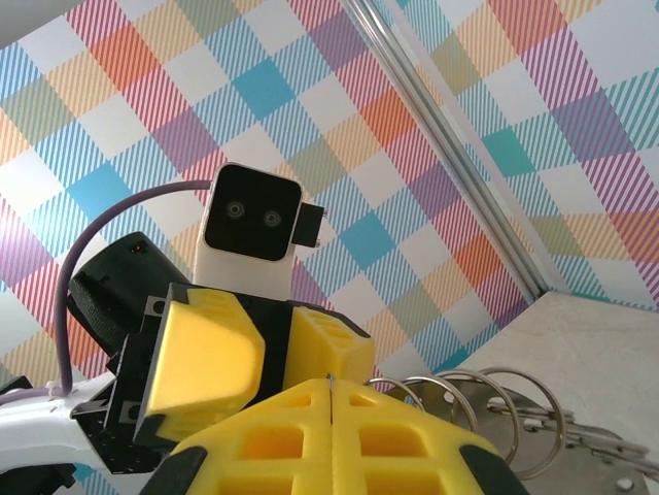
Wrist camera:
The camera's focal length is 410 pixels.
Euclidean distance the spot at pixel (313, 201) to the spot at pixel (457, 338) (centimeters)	41.9
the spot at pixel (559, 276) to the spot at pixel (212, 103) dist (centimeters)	74.6
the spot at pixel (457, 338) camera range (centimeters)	85.4
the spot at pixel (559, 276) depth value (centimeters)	79.4
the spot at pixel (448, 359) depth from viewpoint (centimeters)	85.3
